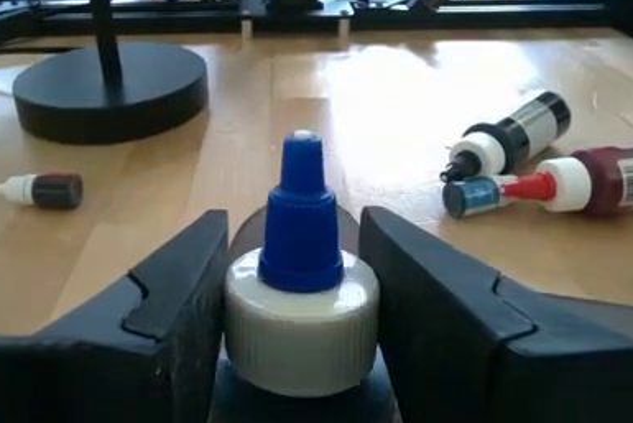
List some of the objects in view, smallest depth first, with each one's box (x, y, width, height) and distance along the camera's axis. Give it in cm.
1. small black white vial: [442, 176, 74, 43], 28.2 cm
2. round black stand: [13, 43, 196, 102], 38.9 cm

